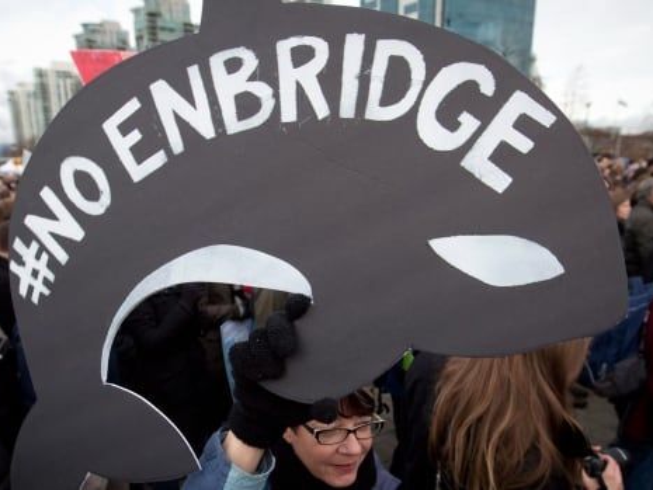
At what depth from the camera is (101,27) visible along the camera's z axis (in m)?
6.89

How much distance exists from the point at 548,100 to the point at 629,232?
4820 mm

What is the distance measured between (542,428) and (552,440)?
0.18ft

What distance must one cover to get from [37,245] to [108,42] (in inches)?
256

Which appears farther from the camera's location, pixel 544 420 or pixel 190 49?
pixel 544 420

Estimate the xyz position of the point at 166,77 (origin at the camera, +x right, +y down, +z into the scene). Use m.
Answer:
(-0.28, -0.30, 0.86)

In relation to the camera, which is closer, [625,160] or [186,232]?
[186,232]

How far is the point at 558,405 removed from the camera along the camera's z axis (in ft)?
4.48

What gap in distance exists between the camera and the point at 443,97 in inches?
31.1

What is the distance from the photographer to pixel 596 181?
77 cm

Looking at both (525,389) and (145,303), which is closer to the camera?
(525,389)

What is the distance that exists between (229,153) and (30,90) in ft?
236

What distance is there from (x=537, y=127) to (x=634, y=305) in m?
2.30

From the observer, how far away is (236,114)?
0.85 meters

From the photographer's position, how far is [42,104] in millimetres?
52348

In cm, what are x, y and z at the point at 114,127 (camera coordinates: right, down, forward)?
(-39, -22, 89)

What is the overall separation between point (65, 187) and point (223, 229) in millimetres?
333

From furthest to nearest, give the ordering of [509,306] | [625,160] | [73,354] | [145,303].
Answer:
1. [625,160]
2. [145,303]
3. [73,354]
4. [509,306]

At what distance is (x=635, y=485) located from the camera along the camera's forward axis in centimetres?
255

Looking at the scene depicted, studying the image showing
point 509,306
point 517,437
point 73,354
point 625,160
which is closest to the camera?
point 509,306

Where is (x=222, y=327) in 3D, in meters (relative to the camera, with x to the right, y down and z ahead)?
(-0.52, 0.41, 2.43)

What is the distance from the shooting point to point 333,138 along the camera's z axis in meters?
0.83

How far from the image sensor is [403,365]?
246cm
